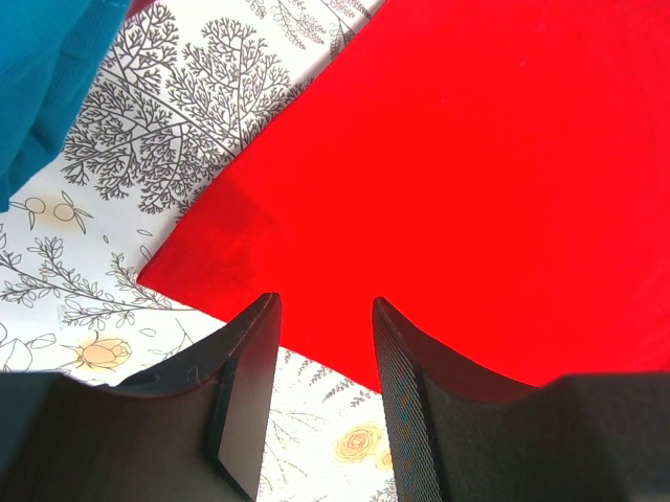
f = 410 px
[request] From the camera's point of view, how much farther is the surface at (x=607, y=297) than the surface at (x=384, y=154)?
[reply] 0.118 meters
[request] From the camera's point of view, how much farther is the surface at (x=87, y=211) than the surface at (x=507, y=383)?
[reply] 0.080 meters
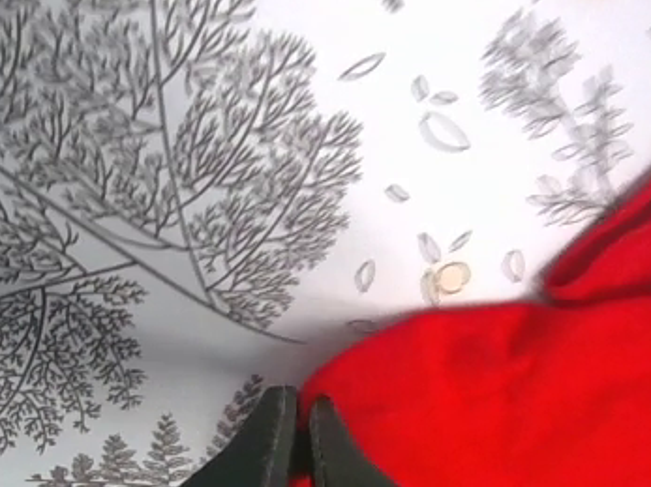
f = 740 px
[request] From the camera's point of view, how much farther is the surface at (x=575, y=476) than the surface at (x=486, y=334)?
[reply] 0.025 meters
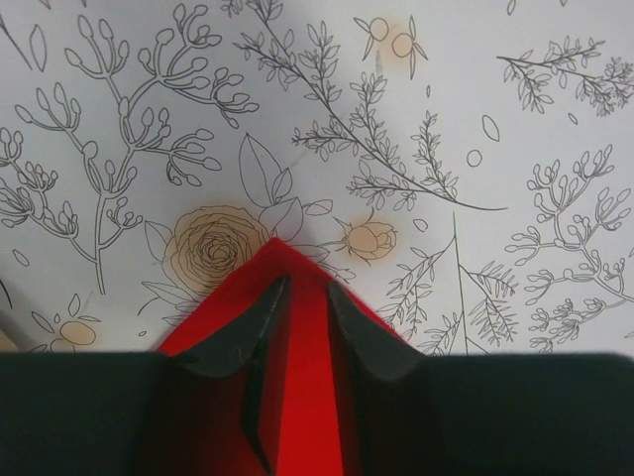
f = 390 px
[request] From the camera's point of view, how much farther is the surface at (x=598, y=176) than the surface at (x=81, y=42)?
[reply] 0.041 meters
